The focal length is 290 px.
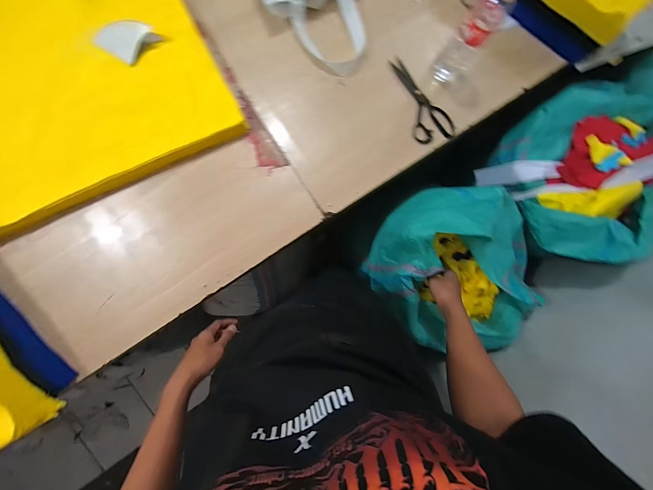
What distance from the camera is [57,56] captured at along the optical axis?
54.4 cm

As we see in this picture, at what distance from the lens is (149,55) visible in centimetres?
56.2

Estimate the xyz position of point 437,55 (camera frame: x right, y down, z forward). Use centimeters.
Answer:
(25.6, -43.5, 66.5)

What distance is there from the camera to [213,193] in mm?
623

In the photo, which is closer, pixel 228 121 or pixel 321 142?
pixel 228 121

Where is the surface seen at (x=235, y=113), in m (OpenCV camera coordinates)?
(-0.184, -0.267, 0.585)

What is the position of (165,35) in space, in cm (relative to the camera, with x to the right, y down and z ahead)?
(-31.6, -40.9, 56.6)

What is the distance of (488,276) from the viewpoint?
76.4 cm

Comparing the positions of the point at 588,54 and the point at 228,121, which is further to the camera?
the point at 588,54

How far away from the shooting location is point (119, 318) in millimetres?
586

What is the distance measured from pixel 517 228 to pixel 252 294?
92.9 cm

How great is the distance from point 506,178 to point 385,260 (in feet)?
1.334

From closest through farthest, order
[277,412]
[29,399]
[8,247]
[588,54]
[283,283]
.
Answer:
[277,412] → [29,399] → [8,247] → [588,54] → [283,283]

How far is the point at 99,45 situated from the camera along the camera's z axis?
55.6 centimetres

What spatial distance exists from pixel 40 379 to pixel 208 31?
0.757m

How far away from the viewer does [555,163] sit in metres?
0.727

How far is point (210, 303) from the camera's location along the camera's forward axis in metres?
1.137

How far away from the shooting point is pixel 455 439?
0.228 metres

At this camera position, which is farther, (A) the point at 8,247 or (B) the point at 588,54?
(B) the point at 588,54

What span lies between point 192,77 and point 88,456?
168.9 centimetres

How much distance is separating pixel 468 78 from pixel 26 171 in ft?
3.099

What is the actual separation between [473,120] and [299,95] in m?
0.413

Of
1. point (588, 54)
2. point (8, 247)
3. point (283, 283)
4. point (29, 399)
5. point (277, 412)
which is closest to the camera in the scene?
point (277, 412)
